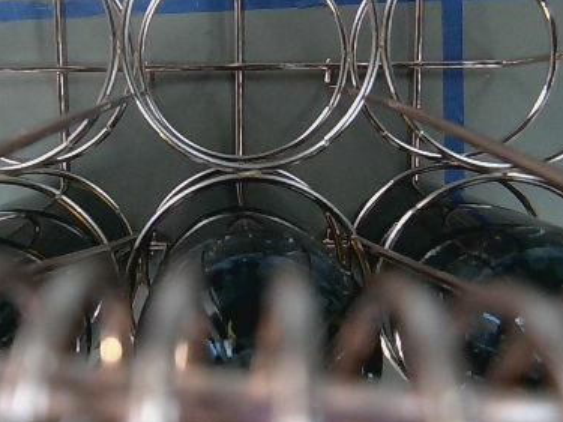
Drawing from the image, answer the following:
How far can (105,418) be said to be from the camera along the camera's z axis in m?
0.083

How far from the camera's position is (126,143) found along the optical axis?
0.339 m

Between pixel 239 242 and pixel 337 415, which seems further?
pixel 239 242

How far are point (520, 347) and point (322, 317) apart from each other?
50mm

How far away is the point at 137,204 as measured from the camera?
34.3 centimetres

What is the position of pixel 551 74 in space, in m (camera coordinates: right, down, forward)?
(0.128, -0.065, 0.343)

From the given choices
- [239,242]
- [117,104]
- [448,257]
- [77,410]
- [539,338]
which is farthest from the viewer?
[117,104]

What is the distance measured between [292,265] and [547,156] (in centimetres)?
21.4

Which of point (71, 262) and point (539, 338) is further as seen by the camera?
point (71, 262)

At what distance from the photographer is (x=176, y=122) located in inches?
13.43

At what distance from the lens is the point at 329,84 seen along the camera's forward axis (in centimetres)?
34.3

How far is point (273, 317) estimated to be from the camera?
179mm

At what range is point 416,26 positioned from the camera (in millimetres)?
343

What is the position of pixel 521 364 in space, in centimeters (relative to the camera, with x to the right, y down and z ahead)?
(5.9, 3.8, 17.8)

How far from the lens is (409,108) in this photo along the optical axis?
13.58 inches

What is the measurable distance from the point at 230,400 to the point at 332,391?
15mm

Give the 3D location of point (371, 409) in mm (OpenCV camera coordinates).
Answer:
(12, 27, 96)

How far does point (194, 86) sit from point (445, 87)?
0.404 feet

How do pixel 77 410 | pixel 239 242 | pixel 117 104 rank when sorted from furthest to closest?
pixel 117 104
pixel 239 242
pixel 77 410

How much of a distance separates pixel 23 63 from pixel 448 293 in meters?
0.232

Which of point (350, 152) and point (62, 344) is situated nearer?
point (62, 344)

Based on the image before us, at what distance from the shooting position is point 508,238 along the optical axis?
214 millimetres

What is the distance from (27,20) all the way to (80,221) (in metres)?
0.106
